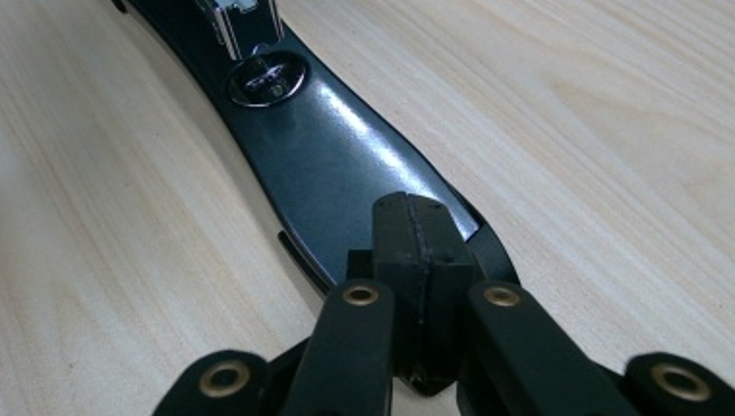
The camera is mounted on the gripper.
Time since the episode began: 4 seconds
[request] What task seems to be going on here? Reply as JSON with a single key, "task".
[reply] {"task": "using a gripper to reach for or handle a dark stapler"}
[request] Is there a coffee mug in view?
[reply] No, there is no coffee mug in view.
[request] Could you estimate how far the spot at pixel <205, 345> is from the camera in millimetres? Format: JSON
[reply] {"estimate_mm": 118}
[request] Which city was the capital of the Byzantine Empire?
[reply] Constantinople
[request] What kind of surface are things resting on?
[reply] A pale wood-grain surface
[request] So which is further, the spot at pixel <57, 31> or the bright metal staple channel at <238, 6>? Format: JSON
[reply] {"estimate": "spot at pixel <57, 31>"}
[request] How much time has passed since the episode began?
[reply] It has been 4 seconds since the episode began.
